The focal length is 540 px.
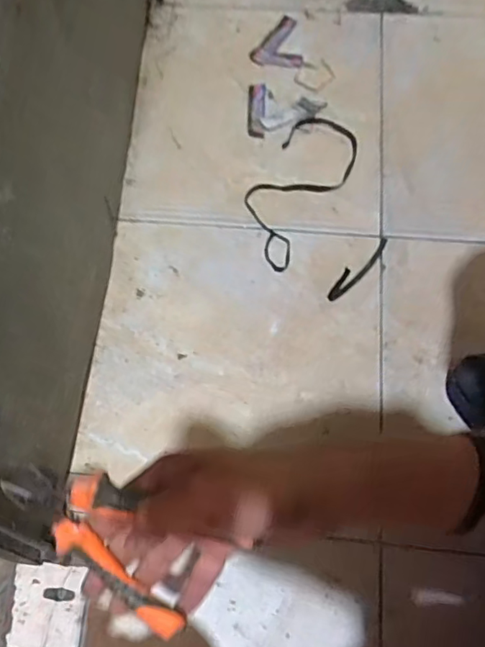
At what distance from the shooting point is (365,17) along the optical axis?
1006 millimetres

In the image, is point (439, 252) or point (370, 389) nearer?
point (370, 389)

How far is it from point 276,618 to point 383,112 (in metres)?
0.713

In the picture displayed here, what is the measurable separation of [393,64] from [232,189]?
317mm

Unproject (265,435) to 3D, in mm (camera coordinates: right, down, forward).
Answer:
(25, 137, 619)

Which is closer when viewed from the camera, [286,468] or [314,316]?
[286,468]

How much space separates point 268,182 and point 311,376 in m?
0.283

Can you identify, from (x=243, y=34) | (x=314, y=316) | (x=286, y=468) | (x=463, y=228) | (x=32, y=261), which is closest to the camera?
(x=286, y=468)

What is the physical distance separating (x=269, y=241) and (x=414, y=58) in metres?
0.385

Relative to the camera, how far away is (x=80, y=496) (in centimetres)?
28.2

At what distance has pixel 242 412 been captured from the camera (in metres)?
0.638

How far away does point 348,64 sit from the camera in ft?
3.072

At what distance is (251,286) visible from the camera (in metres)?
0.733

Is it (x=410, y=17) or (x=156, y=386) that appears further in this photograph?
(x=410, y=17)

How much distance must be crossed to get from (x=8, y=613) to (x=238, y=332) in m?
0.428

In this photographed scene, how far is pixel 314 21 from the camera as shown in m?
0.982

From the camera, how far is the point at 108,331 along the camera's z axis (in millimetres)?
676

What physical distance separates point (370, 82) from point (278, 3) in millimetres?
209

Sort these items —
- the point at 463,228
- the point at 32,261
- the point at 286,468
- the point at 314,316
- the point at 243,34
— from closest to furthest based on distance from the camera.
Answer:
the point at 286,468 < the point at 32,261 < the point at 314,316 < the point at 463,228 < the point at 243,34

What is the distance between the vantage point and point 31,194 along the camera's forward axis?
404 mm

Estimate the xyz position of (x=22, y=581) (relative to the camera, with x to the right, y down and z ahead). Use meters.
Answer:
(-0.240, 0.280, 0.507)

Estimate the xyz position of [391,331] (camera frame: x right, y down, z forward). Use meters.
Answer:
(0.178, 0.024, 0.715)

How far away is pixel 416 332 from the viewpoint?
0.718 metres
